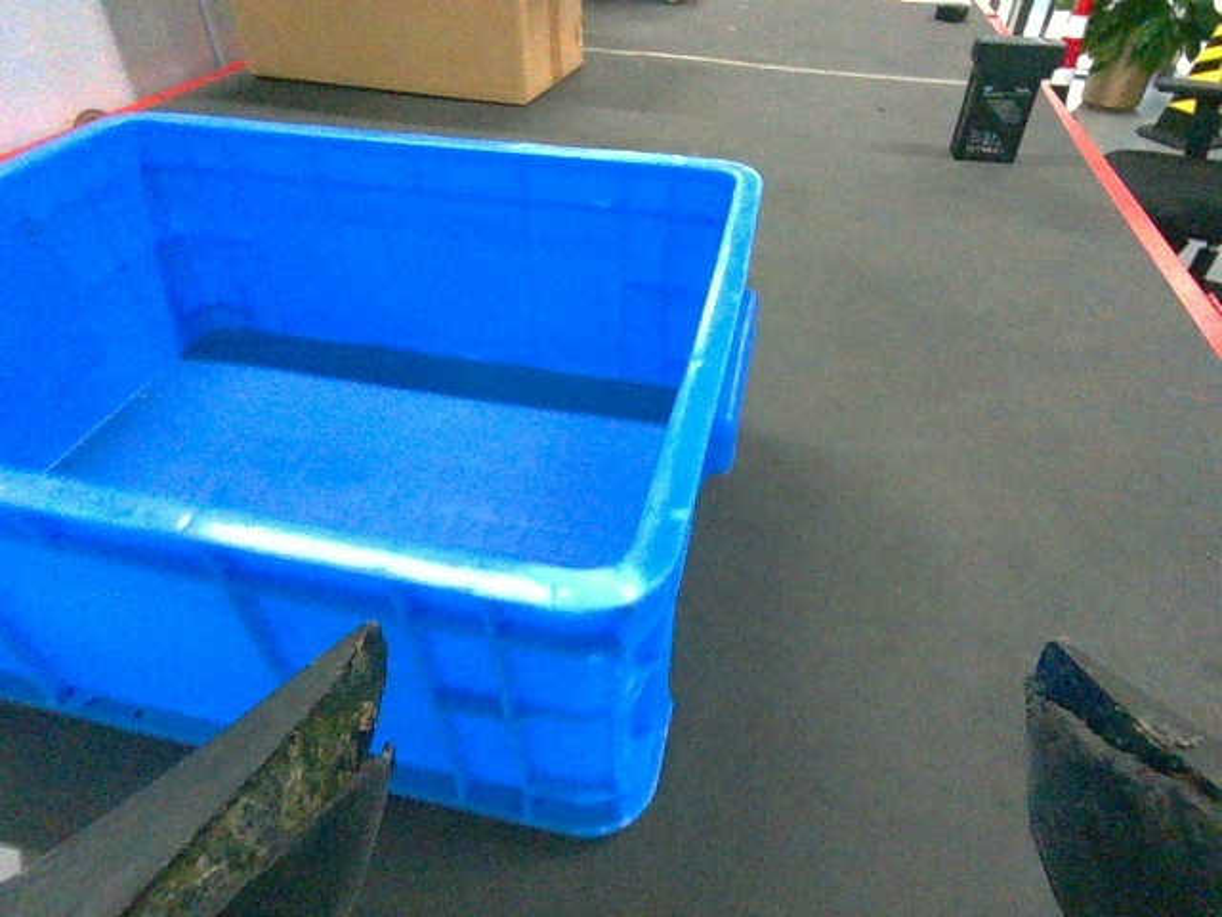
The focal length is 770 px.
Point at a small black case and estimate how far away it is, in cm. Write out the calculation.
Position in the image: (1003, 106)
Edge pixels: (965, 91), (1034, 106)
Apparent span = sqrt((1034 - 965)**2 + (106 - 91)**2) = 71 px
Real span ~ 8.6 cm
Distance from the camera = focal length * real span / apparent span = 770 * 8.6 / 71 = 93.3 cm
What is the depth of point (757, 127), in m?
1.050
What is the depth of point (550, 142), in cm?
95.7
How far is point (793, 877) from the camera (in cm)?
31.3
